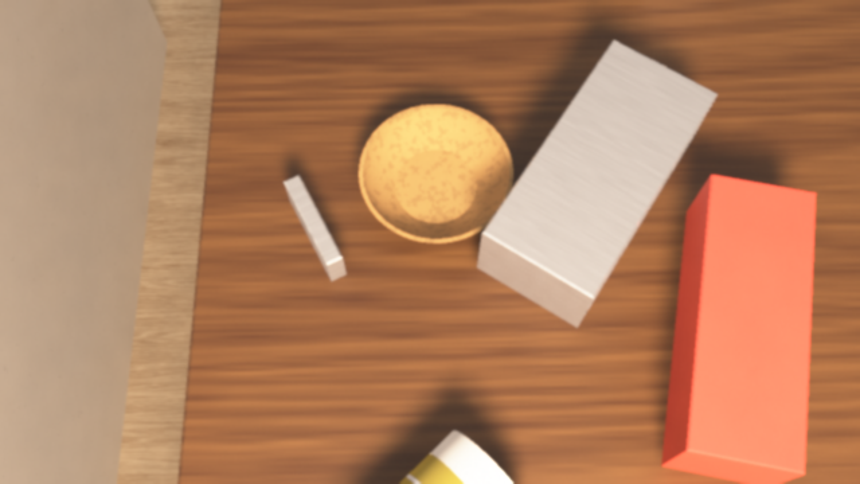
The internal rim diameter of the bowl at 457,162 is 7.6 centimetres.
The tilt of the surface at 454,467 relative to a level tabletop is 26°.
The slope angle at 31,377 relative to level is 90°.
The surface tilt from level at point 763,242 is 0°.
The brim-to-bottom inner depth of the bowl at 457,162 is 1.7 centimetres.
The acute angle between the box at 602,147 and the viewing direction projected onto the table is 32°.
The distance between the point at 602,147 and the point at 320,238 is 14.8 centimetres.
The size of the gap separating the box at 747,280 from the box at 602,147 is 1.7 centimetres.
